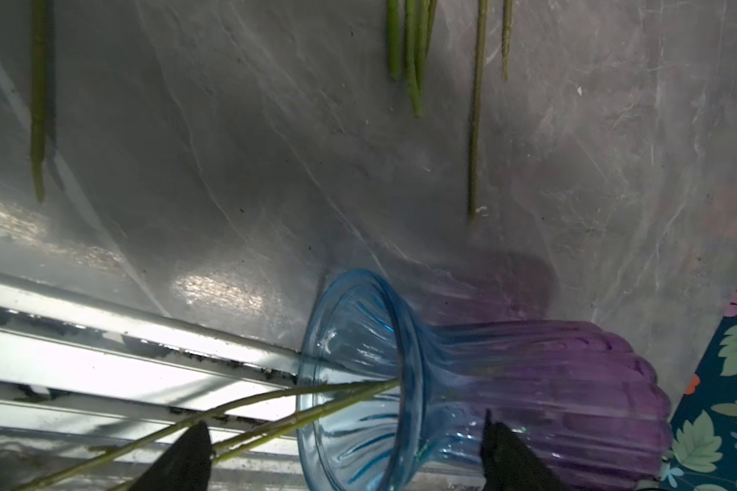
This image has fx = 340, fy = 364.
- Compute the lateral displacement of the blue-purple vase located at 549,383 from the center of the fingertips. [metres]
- right by 0.11m
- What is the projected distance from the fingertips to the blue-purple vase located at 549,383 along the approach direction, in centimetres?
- approx. 7cm
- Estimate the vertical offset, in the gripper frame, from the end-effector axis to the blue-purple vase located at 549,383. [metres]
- down by 0.06m
